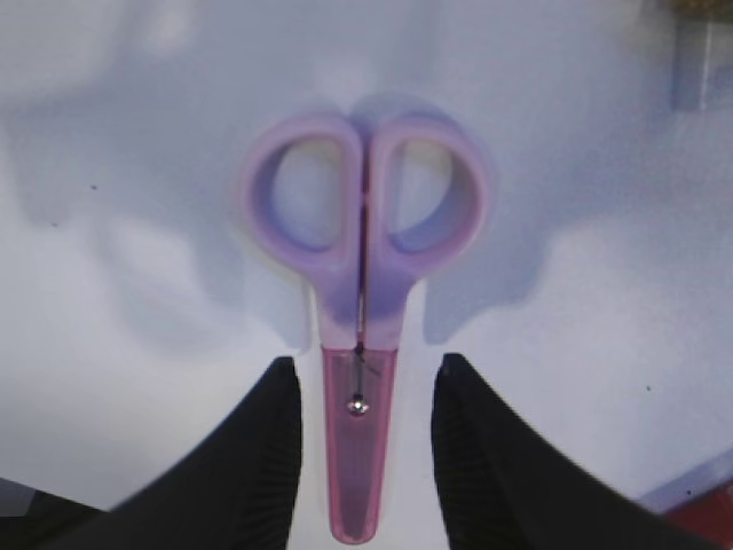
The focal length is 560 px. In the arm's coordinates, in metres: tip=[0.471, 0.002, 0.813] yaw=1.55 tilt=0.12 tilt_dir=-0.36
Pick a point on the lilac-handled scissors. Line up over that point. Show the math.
Lilac-handled scissors: at (365, 275)
Going straight down, the gripper lands at: (364, 329)
Offset right in the image ≈ 0.001 m
Offset up in the image ≈ 0.014 m
Image right, in the arm's axes = (cos(yaw), sin(yaw)) = (cos(1.55), sin(1.55)) = (0.021, 1.000)
Image up, in the arm's axes = (-sin(yaw), cos(yaw)) = (-1.000, 0.021)
Move = offset right · image right + offset up · image up = 0.001 · (0.021, 1.000) + 0.014 · (-1.000, 0.021) = (-0.014, 0.001) m
Target = tip + move = (0.471, 0.002) + (-0.014, 0.001) = (0.457, 0.003) m
Distance to move = √((-0.014)² + 0.001²) = 0.014 m
Lined up already (within 0.02 m)? 0.014 < 0.02, so yes
